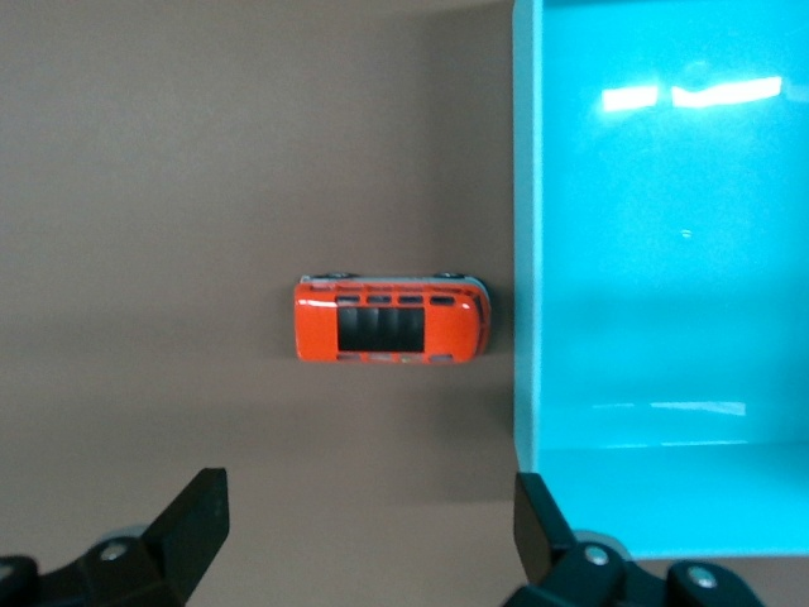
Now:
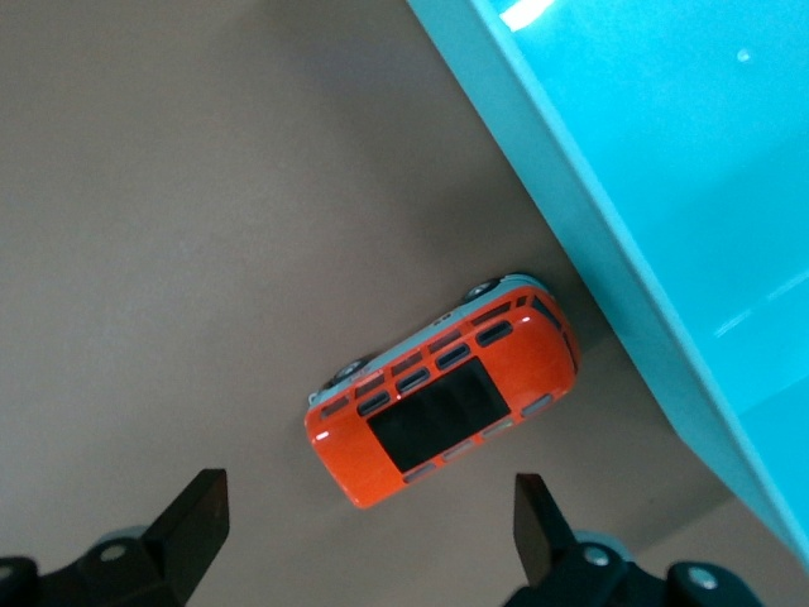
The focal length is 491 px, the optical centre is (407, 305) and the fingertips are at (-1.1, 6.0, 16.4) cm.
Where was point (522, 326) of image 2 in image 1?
[461, 308]
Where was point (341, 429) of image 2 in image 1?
[318, 304]
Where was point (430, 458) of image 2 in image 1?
[361, 351]
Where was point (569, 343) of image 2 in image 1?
[482, 335]
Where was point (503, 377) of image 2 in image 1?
[432, 329]
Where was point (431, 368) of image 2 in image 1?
[394, 299]
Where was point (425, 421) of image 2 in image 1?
[371, 328]
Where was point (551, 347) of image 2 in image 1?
[470, 330]
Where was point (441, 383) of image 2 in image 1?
[394, 311]
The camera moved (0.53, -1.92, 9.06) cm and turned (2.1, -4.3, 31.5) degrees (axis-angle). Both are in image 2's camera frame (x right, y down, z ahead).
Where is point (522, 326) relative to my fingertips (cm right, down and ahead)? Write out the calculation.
Match in image 1: (461, 308)
Lens distortion: small
Without the rotation = (461, 308) rotated by (-2.1, 4.3, -31.5) degrees = (495, 286)
Parallax in y = 286 - 326 = -40 px
Pixels from centre = 286 - 305 = -19 px
Depth = (focal length * move down - pixels from centre * move ahead) / parallax = (491 * (-1.92) - (-19) * 9.06) / (-40) = (-942.72 - (-172.14)) / (-40) = -770.58 / (-40) = 19.3 cm
Right of the camera = (x - centre x) * depth / focal length = (522 - 407) * 19.3 / 491 = 4.5 cm
Down from the camera = (y - centre y) * depth / focal length = (326 - 305) * 19.3 / 491 = 0.8 cm
From the fingertips = (right, down, depth) - fingertips = (4.5, 0.8, 19.3) - (-1.1, 6.0, 16.4) = (5.6, -5.2, 2.9) cm
Would closing now pinch that exact spot? no
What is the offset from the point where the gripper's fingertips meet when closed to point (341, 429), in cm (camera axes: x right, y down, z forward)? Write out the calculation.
Match in image 1: (318, 304)
Lens distortion: small
Without the rotation = (318, 304) rotated by (-2.1, 4.3, -31.5) degrees = (371, 358)
Parallax in y = 358 - 429 = -71 px
Pixels from centre = 358 - 305 = 53 px
Depth = (focal length * move down - pixels from centre * move ahead) / parallax = (491 * (-1.92) - 53 * 9.06) / (-71) = (-942.72 - 480.18) / (-71) = -1422.9 / (-71) = 20.0 cm
Right of the camera = (x - centre x) * depth / focal length = (341 - 407) * 20.0 / 491 = -2.7 cm
Down from the camera = (y - centre y) * depth / focal length = (429 - 305) * 20.0 / 491 = 5.1 cm
From the fingertips = (right, down, depth) - fingertips = (-2.7, 5.1, 20.0) - (-1.1, 6.0, 16.4) = (-1.6, -0.9, 3.6) cm
Would closing now pinch that exact spot? no
